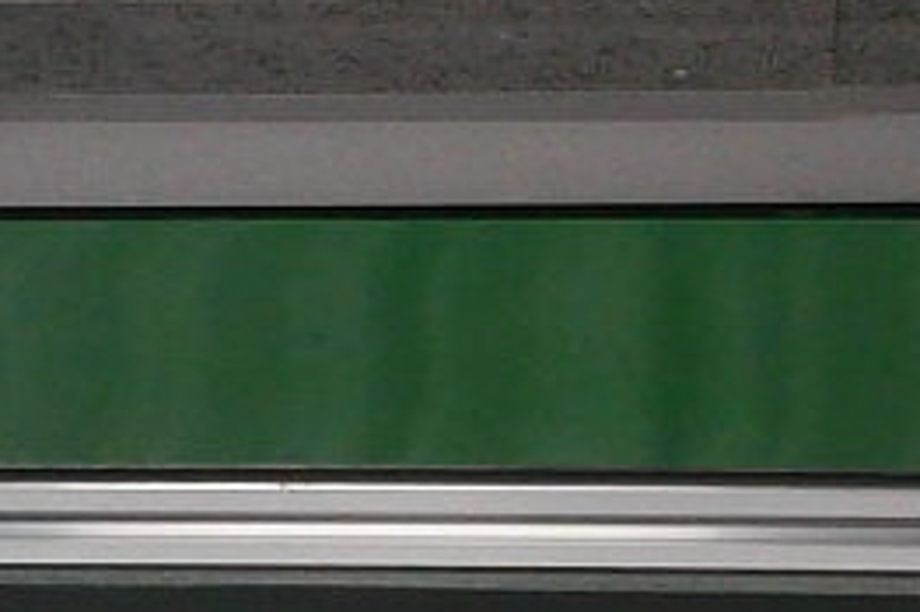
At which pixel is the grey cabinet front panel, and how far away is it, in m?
(918, 148), 0.679 m
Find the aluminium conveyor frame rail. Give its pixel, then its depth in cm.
(827, 529), 36.0 cm
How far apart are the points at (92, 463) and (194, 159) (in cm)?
35.1
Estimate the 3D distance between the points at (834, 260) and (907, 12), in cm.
22.0
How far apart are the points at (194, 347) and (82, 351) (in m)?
0.027
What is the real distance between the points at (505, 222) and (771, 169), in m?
0.230
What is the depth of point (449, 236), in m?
0.479
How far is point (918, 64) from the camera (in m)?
0.652
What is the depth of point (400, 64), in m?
0.661
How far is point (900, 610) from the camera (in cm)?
42.8
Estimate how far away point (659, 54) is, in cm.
65.1
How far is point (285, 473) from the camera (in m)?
0.363
